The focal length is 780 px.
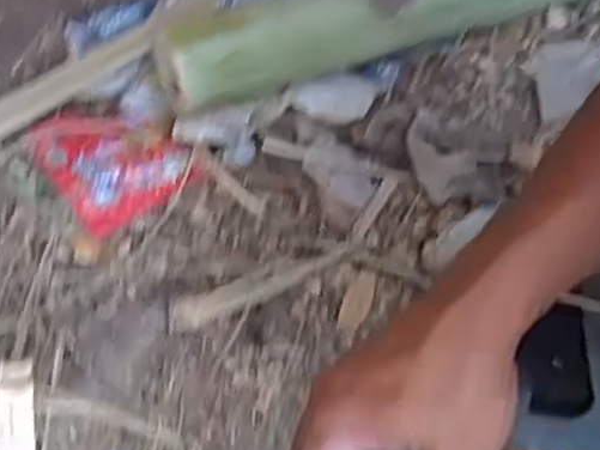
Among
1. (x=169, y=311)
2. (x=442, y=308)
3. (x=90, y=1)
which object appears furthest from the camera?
(x=90, y=1)

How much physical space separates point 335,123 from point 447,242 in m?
0.11

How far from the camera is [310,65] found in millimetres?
546

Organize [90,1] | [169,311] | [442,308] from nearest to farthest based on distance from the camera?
[442,308]
[169,311]
[90,1]

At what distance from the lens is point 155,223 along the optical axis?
1.748 feet

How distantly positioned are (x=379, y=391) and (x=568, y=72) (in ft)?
1.12

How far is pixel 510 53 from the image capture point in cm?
60.5

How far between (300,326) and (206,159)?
0.13 meters

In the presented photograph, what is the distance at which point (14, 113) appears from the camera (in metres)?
0.52

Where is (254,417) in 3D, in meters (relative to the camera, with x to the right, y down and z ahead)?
(-0.030, 0.123, 0.499)

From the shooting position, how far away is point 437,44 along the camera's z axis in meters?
0.58

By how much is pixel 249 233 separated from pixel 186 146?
0.244 feet

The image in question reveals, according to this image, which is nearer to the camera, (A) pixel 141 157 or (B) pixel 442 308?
(B) pixel 442 308

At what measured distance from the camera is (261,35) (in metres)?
0.52

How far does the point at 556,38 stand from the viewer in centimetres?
63.4

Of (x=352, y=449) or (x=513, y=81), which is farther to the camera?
(x=513, y=81)

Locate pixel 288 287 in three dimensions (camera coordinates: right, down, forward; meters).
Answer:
(-0.009, 0.042, 0.522)

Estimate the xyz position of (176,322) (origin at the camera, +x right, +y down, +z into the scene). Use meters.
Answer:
(-0.081, 0.064, 0.503)

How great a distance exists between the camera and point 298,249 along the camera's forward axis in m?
0.54

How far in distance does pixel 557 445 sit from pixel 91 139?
1.176ft

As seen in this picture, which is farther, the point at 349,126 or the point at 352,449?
the point at 349,126

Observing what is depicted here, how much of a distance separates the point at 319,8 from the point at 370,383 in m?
0.27

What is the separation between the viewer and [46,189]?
0.52 meters
